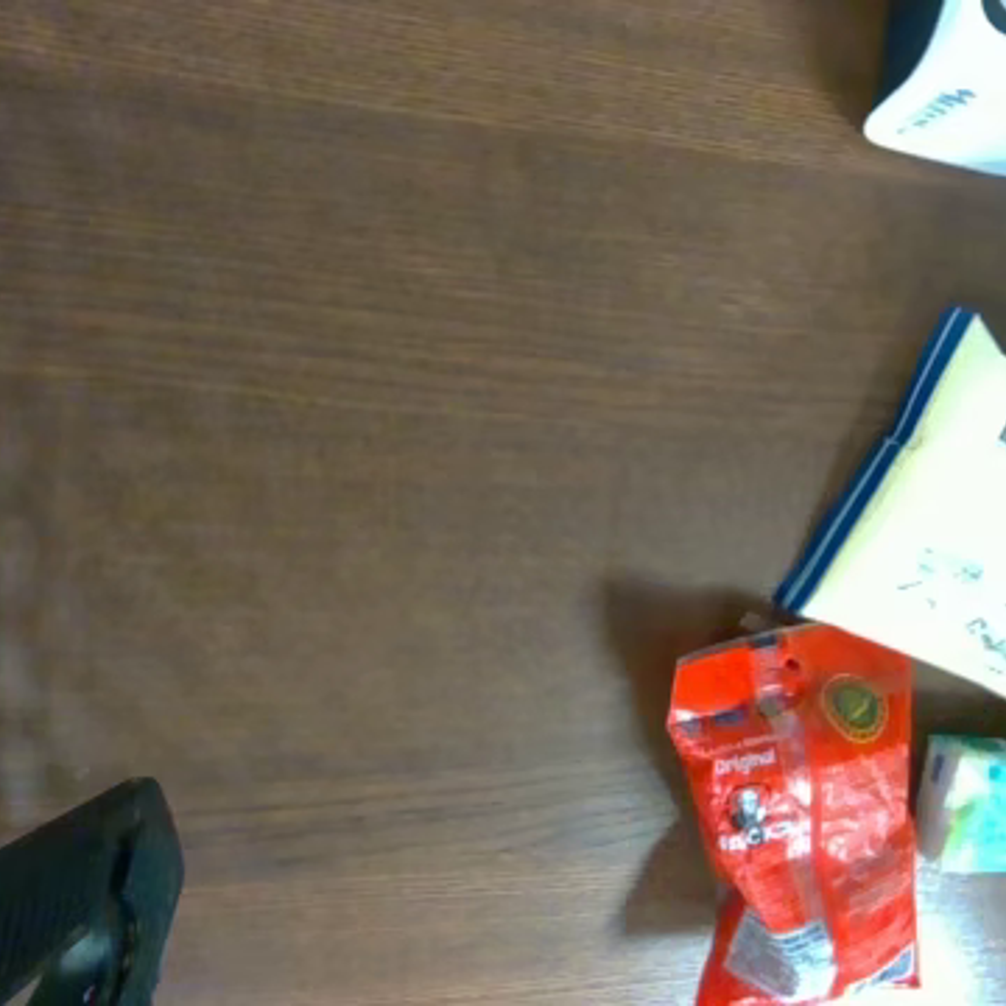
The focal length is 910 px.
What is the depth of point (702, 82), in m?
0.343
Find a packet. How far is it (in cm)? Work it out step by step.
Position in the image: (789, 700)
Edges: (699, 818), (906, 811)
Size in pixels = √((906 − 699)² + (818 − 811)²) = 207 px
Real size ≈ 8.3 cm
Distance from the camera = focal length × real size ÷ size in pixels = 910 × 8.3 ÷ 207 = 36.5 cm
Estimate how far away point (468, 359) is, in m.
0.334
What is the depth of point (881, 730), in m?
0.348
